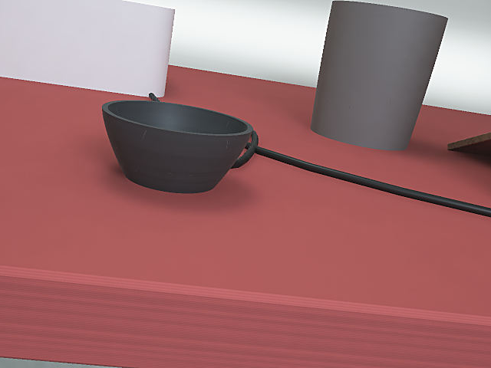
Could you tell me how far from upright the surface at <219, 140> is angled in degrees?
11 deg
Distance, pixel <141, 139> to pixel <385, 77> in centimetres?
23.7 centimeters
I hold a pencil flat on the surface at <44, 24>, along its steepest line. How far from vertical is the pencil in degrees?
0 deg
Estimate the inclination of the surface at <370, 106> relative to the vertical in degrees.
3 deg
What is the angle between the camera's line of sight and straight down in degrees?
74 deg
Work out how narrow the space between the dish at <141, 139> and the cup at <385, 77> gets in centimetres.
16.4 centimeters
